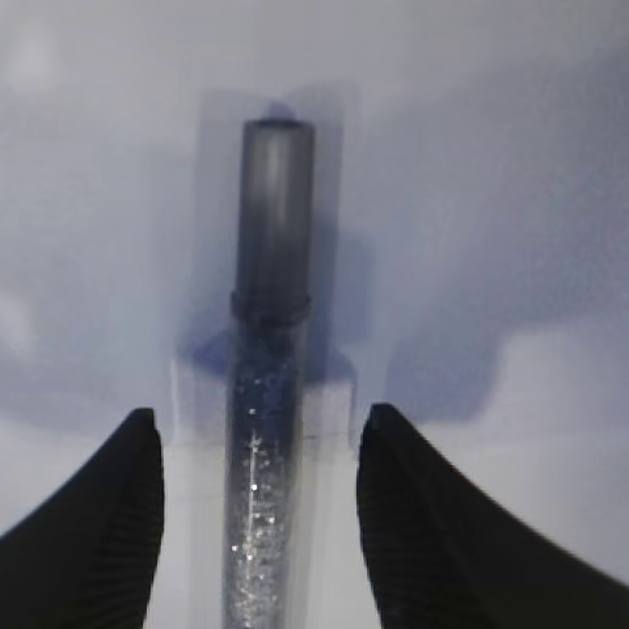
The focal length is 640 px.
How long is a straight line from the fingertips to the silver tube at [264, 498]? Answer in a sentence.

The silver tube at [264, 498] lies roughly 1.4 cm from the fingertips.

